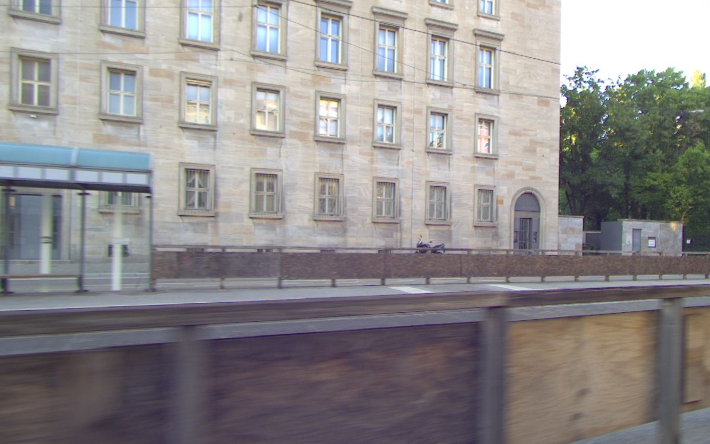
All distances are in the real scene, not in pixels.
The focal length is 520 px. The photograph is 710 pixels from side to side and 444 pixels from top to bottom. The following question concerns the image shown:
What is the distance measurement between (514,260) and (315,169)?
14.4 m

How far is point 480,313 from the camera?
10052 mm

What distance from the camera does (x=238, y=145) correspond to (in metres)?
26.6

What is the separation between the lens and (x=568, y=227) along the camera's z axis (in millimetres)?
34451

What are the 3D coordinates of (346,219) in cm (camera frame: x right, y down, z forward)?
(-41, -14, 2852)

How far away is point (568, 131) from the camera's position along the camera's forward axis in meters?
46.6

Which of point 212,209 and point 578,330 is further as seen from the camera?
point 212,209

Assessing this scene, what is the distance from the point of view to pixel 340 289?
1231 cm

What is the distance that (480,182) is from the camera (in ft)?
104

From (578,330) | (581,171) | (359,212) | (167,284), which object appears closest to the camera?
(578,330)

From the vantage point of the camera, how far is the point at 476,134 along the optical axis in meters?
32.2

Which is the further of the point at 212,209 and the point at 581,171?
the point at 581,171

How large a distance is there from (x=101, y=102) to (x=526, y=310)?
21796 mm

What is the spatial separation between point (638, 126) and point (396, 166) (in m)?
20.8

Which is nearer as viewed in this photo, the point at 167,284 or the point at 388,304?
the point at 388,304

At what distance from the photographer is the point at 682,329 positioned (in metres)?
3.33

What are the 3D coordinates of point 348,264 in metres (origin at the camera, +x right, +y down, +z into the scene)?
(-0.16, 1.12, 14.07)

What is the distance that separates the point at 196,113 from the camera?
26348 mm

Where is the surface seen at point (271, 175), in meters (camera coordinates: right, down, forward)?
(-4.29, -2.34, 27.43)

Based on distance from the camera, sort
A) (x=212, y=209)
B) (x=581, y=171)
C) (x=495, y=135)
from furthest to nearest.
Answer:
(x=581, y=171), (x=495, y=135), (x=212, y=209)

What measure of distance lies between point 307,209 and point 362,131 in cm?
521

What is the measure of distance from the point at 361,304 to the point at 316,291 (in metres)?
1.68

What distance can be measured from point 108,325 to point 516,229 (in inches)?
1119
